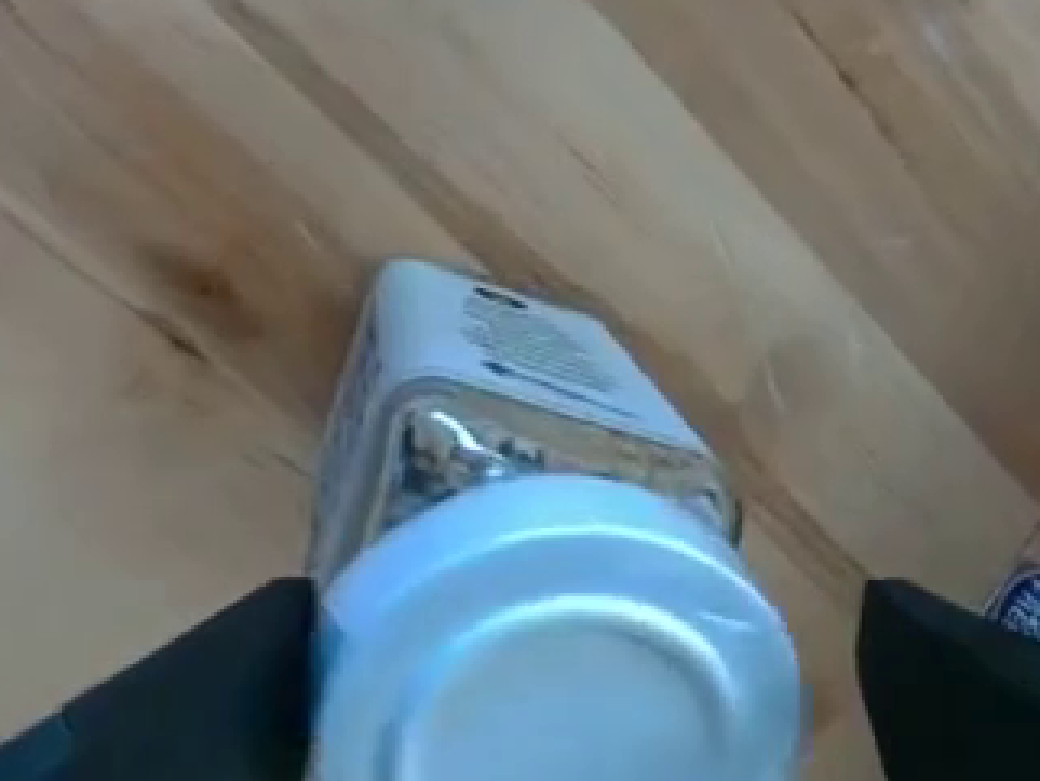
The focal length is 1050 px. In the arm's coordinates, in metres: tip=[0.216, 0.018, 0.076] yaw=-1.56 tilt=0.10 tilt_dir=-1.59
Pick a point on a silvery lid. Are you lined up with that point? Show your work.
Silvery lid: at (558, 714)
Where the gripper would land: (597, 623)
Error right in the picture ~ -0.006 m
Error up in the picture ~ 0.001 m
Picture right, in the arm's axes = (cos(yaw), sin(yaw)) = (cos(-1.56), sin(-1.56)) = (0.011, -1.000)
Picture up, in the arm's axes = (-sin(yaw), cos(yaw)) = (1.000, 0.011)
Move = error right * picture right + error up * picture up = -0.006 * (0.011, -1.000) + 0.001 * (1.000, 0.011) = (0.001, 0.006) m
Goal = tip + move = (0.216, 0.018) + (0.001, 0.006) = (0.217, 0.024) m
Length of the move = sqrt(0.001**2 + 0.006**2) = 0.006 m
Lined up (within 0.02 m)? 0.006 < 0.02, so yes
